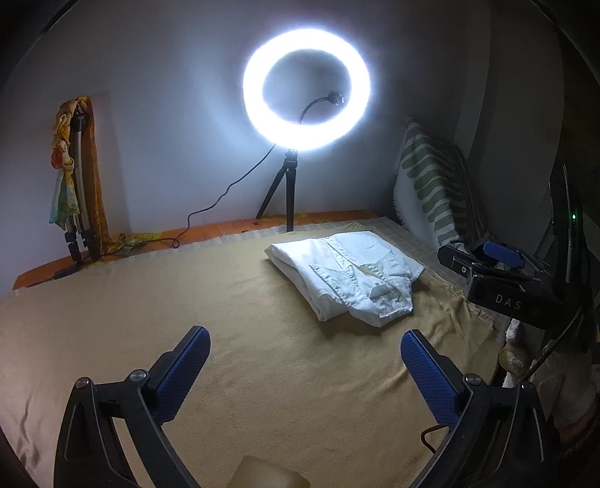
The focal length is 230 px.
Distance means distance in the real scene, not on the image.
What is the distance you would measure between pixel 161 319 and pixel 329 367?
24.6cm

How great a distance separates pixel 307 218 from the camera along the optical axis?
670 mm

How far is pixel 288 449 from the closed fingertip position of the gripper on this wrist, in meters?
0.171

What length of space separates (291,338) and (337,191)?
21.26 inches

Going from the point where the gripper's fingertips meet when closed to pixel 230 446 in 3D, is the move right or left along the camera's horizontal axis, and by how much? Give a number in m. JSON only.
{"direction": "left", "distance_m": 0.076}

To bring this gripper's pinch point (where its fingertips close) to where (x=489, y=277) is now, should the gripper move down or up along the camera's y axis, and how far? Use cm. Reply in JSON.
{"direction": "up", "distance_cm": 2.2}

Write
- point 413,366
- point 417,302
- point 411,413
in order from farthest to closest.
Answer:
point 417,302 > point 411,413 > point 413,366

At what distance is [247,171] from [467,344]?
24.22 inches

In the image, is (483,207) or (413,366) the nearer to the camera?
(413,366)

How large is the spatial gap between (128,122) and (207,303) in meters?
0.388

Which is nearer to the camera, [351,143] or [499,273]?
[499,273]

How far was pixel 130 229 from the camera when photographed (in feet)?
1.364

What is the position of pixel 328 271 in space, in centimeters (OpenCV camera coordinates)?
(4.1, 1.8, 37.5)

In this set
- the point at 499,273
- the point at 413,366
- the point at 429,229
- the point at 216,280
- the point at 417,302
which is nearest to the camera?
the point at 413,366

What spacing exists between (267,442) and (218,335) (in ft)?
0.511

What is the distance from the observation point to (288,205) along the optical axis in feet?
1.723

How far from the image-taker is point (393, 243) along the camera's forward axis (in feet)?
2.060

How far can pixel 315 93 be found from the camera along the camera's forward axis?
0.424m

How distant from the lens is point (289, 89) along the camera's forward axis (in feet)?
1.286

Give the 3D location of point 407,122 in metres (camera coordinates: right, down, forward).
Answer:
(0.398, -0.527, 0.696)

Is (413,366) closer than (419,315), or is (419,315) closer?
(413,366)

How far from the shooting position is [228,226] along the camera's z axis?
1.777ft

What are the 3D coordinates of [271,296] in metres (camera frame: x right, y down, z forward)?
(-0.051, 0.058, 0.366)

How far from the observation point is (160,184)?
1.340 feet

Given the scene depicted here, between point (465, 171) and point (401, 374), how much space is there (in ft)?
3.660

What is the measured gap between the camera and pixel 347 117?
0.429 meters

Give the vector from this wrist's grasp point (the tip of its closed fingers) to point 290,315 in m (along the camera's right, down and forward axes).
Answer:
(-0.020, 0.049, 0.210)
